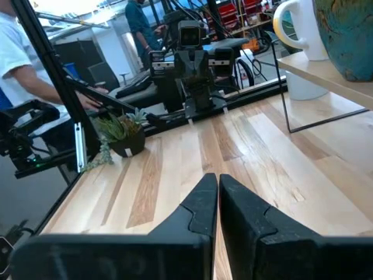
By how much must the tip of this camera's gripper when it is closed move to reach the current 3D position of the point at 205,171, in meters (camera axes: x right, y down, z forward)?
(0.024, 0.042, 0.380)

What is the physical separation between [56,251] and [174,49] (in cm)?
62.0

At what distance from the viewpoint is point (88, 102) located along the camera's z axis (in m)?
0.818

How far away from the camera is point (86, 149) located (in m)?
0.796

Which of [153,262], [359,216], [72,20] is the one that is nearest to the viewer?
[153,262]

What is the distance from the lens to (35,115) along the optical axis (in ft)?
2.977

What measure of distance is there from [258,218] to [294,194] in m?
0.313

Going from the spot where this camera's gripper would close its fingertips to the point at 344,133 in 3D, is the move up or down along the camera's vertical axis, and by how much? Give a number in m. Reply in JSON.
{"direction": "up", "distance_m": 0.031}

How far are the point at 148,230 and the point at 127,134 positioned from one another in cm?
32.6

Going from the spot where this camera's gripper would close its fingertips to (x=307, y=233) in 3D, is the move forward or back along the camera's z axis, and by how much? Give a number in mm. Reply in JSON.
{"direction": "back", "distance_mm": 50}

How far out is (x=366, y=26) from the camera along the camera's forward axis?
0.194 m

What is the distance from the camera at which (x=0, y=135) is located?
0.790m

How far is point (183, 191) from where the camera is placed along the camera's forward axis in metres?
0.450

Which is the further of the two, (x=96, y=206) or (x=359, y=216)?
(x=96, y=206)

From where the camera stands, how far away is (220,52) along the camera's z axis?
22.32 inches

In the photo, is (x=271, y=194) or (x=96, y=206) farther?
(x=96, y=206)

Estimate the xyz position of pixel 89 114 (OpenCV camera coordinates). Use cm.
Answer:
(-30.1, -7.8, 79.0)

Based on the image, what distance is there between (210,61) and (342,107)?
306mm

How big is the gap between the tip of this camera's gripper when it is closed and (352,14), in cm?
18.9

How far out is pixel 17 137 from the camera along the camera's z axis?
2.721 feet

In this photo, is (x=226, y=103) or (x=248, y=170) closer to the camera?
(x=248, y=170)

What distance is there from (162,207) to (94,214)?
14.8 centimetres

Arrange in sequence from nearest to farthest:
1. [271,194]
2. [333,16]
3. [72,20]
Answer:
[333,16], [271,194], [72,20]

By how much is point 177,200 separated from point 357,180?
0.884ft

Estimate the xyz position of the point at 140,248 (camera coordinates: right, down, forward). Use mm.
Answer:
(-6, 15, 34)

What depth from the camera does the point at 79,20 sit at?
14.755ft

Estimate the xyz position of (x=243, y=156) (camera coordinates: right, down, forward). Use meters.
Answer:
(0.112, 0.033, 0.490)
